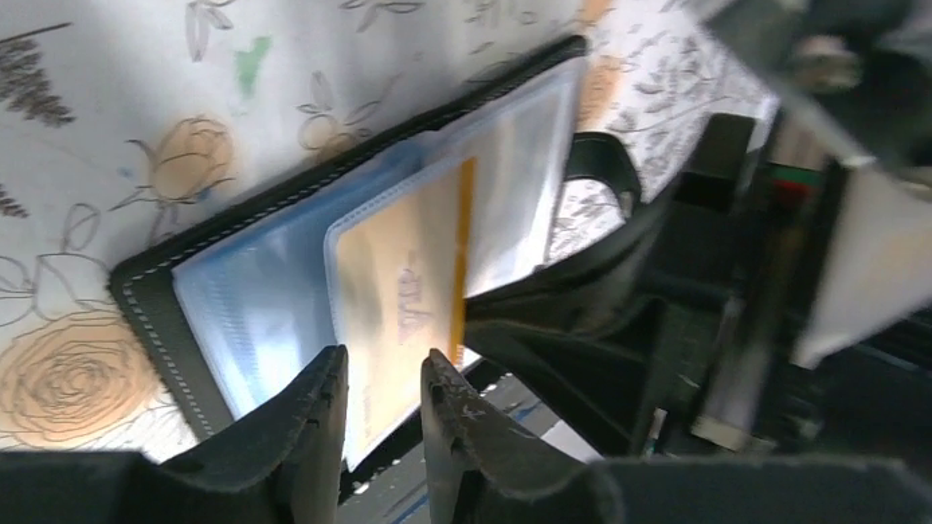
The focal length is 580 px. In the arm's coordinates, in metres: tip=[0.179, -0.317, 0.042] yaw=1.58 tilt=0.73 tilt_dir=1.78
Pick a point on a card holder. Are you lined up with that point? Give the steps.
Card holder: pixel (143, 292)
Going straight down, the gripper lands at: (319, 303)
Error right in the image ~ -0.043 m
Error up in the image ~ 0.026 m
Image right, in the arm's axes = (cos(yaw), sin(yaw)) = (cos(1.58), sin(1.58)) = (-0.009, 1.000)
Image up, in the arm's axes = (-sin(yaw), cos(yaw)) = (-1.000, -0.009)
Move = error right * image right + error up * image up = -0.043 * (-0.009, 1.000) + 0.026 * (-1.000, -0.009) = (-0.026, -0.043) m
New position = tip + move = (0.179, -0.317) + (-0.026, -0.043) = (0.153, -0.360) m
Distance to move = sqrt((-0.026)**2 + (-0.043)**2) = 0.050 m
Lined up (within 0.02 m)? 0.050 >= 0.02, so no
